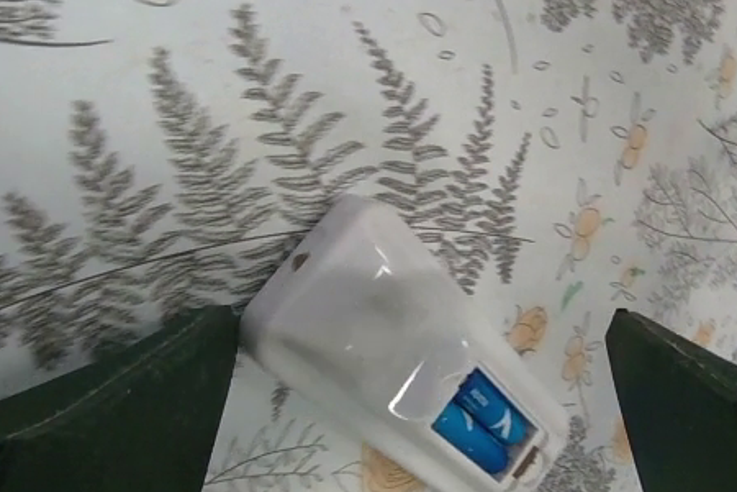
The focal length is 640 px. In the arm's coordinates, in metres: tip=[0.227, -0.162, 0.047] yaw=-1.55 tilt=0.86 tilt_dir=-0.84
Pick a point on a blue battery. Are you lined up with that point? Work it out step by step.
Blue battery: at (457, 427)
Where the gripper would land if it went straight down: (381, 304)
Gap right in the picture: about 0.023 m
Gap up in the picture: about -0.045 m
Picture right, in the arm's axes = (cos(yaw), sin(yaw)) = (cos(-1.55), sin(-1.55)) = (0.021, -1.000)
Picture up, in the arm's axes = (-sin(yaw), cos(yaw)) = (1.000, 0.021)
Move = gap right * picture right + gap up * picture up = 0.023 * (0.021, -1.000) + (-0.045) * (1.000, 0.021) = (-0.045, -0.024) m
Target = tip + move = (0.227, -0.162) + (-0.045, -0.024) = (0.182, -0.186) m
Length of the move = sqrt((-0.045)^2 + (-0.024)^2) = 0.051 m
Lined up (within 0.02 m)? 0.051 >= 0.02, so no
